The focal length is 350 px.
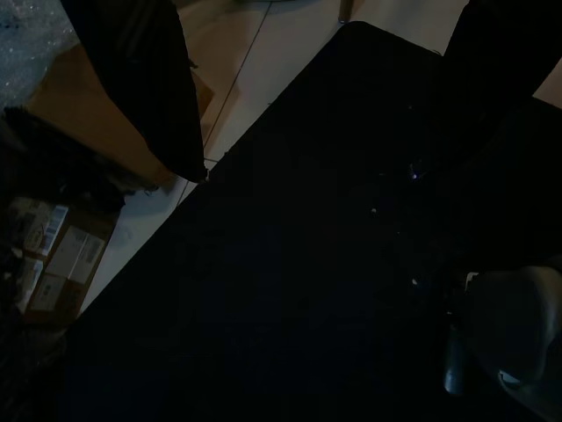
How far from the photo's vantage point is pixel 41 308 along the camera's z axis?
60.1cm

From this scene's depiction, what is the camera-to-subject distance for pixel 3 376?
54.9cm

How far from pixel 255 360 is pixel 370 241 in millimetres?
299

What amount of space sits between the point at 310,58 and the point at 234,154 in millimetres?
310

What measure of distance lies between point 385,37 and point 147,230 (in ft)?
2.334

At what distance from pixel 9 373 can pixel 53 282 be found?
5.92 inches

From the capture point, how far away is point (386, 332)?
582mm

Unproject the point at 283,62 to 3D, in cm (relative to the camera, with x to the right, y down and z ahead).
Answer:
(0.4, -38.2, 85.8)

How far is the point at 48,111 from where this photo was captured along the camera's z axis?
508 millimetres

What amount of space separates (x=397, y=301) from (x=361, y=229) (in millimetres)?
146

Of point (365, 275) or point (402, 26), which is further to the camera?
point (402, 26)

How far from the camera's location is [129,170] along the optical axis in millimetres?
655

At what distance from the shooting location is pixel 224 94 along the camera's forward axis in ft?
2.802

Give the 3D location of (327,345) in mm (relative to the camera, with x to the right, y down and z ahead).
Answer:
(80, 220, 596)

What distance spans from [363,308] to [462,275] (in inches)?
6.95

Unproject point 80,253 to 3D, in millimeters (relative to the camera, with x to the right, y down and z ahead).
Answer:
(-380, 69, 651)

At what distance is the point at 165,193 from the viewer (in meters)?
0.782

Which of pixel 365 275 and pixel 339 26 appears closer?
pixel 365 275

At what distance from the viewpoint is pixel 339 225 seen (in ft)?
2.188

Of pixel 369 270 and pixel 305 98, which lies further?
pixel 305 98

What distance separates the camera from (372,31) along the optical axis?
32.92 inches
